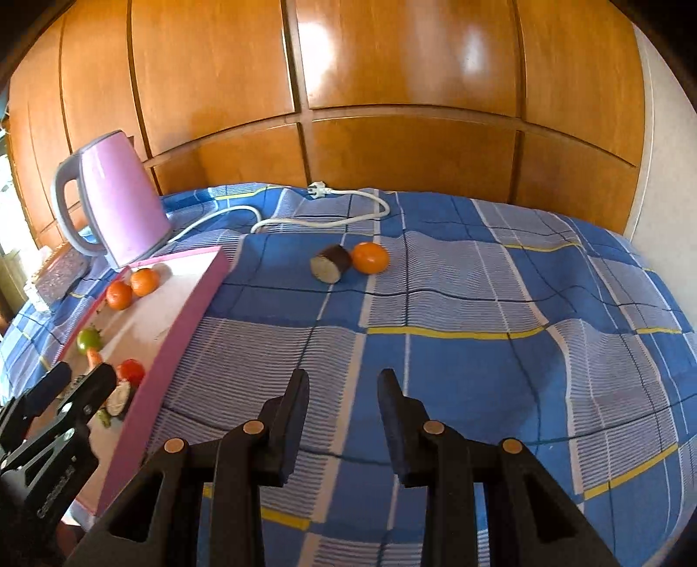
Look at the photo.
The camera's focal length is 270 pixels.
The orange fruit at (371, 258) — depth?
~27.0 centimeters
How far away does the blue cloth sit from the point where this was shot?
~20.5 centimeters
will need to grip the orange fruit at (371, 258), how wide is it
~3.9 centimeters
